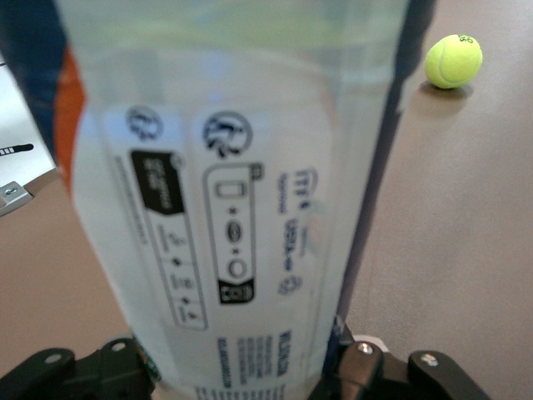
Q1. What lateral offset do the fingertips have to make up to be aligned with the yellow-green tennis ball seen at (454, 60), in inches?
A1. 9.4 in right

Q2. How far in the gripper's pointing direction does the yellow-green tennis ball seen at (454, 60) lie beyond the fingertips, in inches?
A2. 10.0 in

Q3. Where is the yellow-green tennis ball seen at (454, 60) vertically relative to where my hand is pointing, in the wrist camera image, in inches?
A3. 8.6 in up

